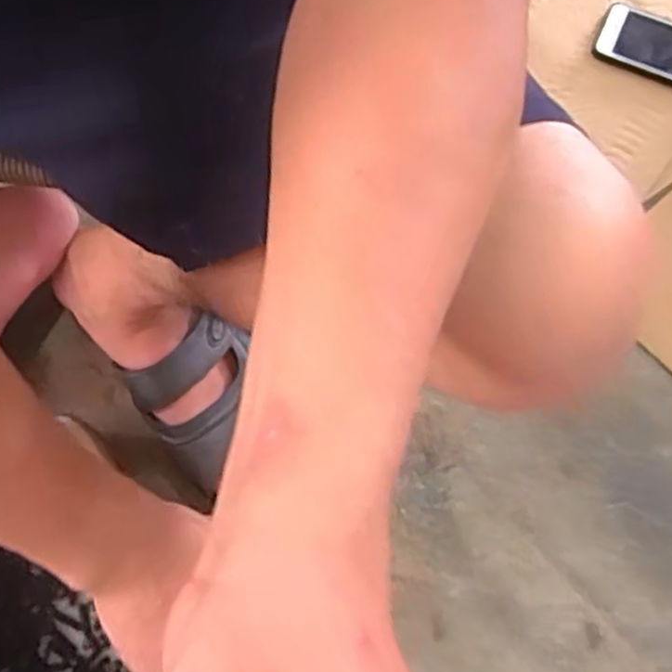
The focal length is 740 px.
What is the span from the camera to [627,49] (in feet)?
2.523

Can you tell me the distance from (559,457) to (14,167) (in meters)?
0.481

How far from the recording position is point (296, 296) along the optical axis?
0.227 m

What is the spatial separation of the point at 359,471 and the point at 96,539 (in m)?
0.263

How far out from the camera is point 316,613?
0.180 meters

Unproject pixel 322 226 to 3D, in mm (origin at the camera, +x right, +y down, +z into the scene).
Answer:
(-4, -37, 229)

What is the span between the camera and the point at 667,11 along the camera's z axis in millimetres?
782

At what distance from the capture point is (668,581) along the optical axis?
60.8 centimetres

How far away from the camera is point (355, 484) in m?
0.201

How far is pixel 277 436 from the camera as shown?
0.210 metres

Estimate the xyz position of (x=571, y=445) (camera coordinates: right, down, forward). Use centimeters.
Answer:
(19.6, 8.3, 64.0)

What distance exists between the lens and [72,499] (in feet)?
1.305

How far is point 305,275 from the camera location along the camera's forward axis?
0.228 meters

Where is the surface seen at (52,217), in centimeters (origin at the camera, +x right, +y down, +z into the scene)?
(-22.5, -10.0, 58.0)
